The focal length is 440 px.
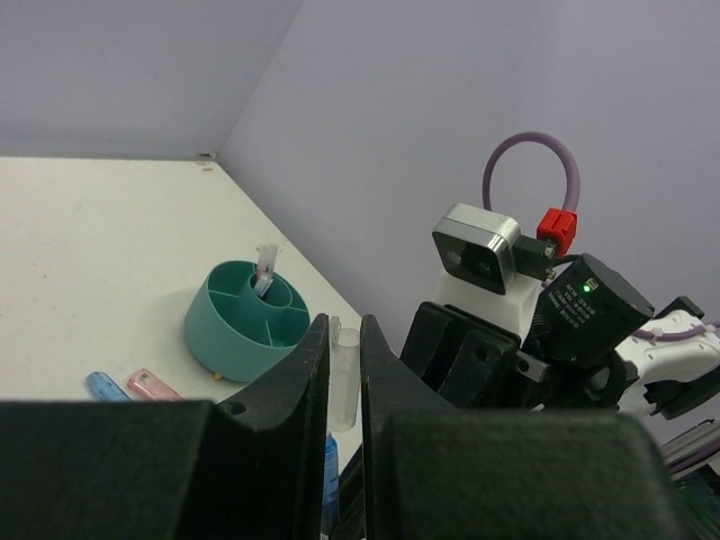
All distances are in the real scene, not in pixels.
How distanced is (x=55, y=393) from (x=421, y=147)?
65.6cm

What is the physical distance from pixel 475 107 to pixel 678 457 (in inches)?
25.75

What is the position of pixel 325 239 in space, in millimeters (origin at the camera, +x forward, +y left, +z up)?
(928, 87, 73)

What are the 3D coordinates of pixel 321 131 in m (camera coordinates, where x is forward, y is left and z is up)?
(0.886, 0.093, 0.288)

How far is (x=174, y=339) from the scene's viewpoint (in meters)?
0.56

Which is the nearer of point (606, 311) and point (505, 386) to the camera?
point (505, 386)

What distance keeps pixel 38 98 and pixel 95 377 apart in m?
0.43

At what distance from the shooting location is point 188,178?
841mm

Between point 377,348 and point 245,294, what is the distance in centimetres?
44.4

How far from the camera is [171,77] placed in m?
0.75

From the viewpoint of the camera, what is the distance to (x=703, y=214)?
640 mm

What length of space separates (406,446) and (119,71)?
0.81m

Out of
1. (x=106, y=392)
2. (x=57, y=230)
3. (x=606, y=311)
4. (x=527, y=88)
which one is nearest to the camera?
(x=606, y=311)

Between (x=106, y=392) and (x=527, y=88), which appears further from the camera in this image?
(x=527, y=88)

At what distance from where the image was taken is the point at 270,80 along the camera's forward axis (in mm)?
915

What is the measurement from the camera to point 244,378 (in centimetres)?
55.0

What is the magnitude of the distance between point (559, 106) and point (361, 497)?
68.8cm

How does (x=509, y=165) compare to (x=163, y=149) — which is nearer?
(x=509, y=165)

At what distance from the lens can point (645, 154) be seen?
657 millimetres

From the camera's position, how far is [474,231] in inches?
8.75

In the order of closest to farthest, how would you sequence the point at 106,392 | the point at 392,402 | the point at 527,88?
the point at 392,402 → the point at 106,392 → the point at 527,88

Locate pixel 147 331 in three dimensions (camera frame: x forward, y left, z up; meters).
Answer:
(0.543, 0.273, -0.072)

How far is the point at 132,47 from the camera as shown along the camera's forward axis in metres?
0.66
